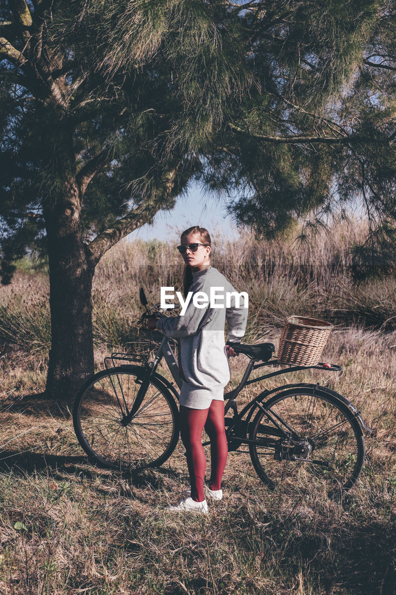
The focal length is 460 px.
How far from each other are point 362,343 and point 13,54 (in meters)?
5.53

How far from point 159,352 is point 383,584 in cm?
176

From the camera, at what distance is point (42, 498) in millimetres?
2762

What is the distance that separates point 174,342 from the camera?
22.7 feet

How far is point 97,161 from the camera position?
15.4 ft

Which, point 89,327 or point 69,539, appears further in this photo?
point 89,327

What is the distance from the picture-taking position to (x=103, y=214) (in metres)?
6.18

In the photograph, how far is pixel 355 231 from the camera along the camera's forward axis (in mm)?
9945

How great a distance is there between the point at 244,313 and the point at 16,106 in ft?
8.40

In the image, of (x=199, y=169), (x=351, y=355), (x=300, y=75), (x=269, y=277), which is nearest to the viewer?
(x=300, y=75)

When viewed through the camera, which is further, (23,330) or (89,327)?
(23,330)

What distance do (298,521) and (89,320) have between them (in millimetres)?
2873

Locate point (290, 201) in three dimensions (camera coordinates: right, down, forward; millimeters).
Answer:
(928, -967, 4582)

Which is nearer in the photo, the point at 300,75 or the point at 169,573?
the point at 169,573

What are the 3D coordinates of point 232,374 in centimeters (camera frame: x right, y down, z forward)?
(41, 92, 542)

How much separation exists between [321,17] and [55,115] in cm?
221

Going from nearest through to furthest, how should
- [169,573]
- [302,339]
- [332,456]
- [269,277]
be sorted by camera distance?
[169,573]
[302,339]
[332,456]
[269,277]

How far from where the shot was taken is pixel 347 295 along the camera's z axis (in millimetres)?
7816

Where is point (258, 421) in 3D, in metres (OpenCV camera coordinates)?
(0.40, 0.81, 2.99)

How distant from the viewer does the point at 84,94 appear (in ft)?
12.6

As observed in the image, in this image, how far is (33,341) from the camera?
6.57 meters

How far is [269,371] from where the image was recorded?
18.5 feet

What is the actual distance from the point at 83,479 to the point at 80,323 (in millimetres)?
1765
